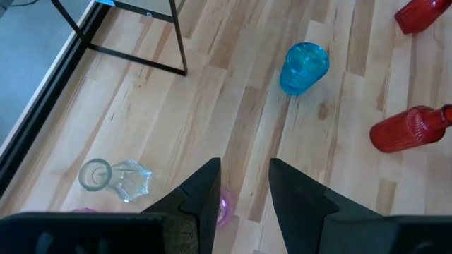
Q1. Left or right: which way does the blue vase seen at [306, 63] travel to reach the red vase seen at [413, 129] in this shot?
A1. Right

Q2. For grasp planning: is the width of the blue vase seen at [306, 63] more than 16 cm? Yes or no?
A2. No

Q3. Compared to the blue vase seen at [306, 63], which way vertically is the red vase seen at [413, 129] in the image, down or up?
A3. Down

